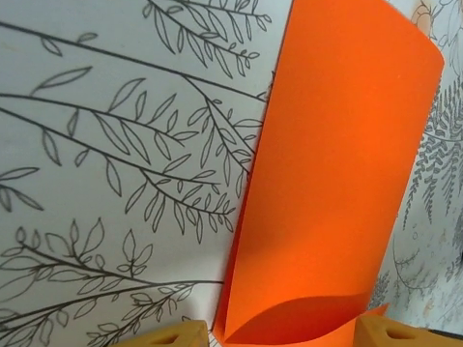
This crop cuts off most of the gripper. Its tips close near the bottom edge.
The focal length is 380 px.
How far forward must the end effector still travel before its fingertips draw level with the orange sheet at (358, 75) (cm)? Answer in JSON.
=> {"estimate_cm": 4.7}
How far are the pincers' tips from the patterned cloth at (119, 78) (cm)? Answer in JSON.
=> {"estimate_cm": 6.8}
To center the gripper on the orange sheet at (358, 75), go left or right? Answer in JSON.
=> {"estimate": "right"}
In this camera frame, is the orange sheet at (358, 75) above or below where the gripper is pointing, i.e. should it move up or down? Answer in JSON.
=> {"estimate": "up"}
